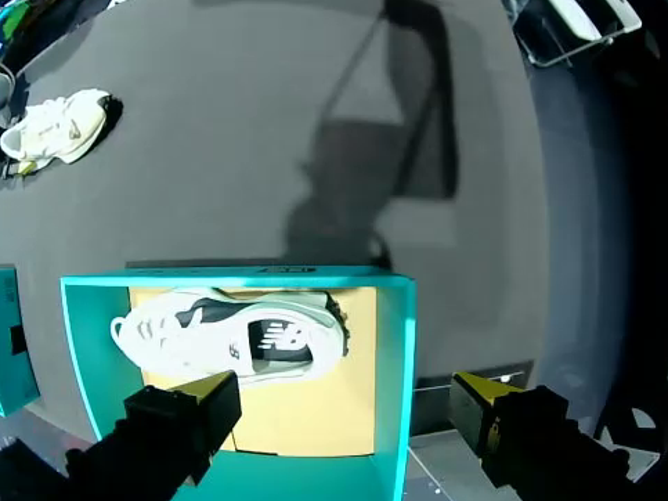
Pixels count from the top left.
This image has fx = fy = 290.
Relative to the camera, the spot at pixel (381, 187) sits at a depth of 37 centimetres.
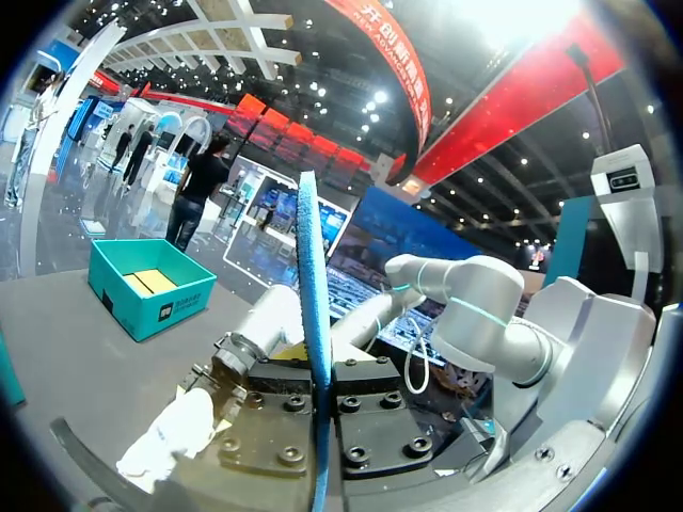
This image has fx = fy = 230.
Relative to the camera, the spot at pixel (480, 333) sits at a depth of 27 centimetres.
